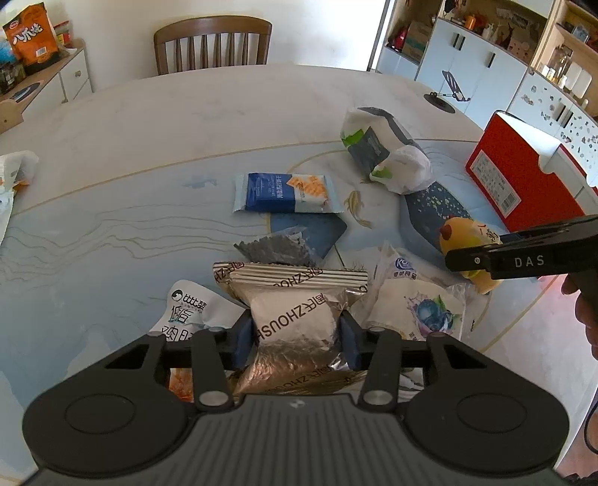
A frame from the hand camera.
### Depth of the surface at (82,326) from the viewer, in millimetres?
164 millimetres.

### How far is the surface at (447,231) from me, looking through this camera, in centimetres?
22.2 centimetres.

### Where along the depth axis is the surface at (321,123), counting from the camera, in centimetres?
36.1 centimetres.

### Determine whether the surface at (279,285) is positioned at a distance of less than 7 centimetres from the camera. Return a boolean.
False

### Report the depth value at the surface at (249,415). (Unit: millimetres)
54 millimetres.

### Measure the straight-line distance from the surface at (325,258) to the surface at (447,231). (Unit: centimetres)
11.2 centimetres.

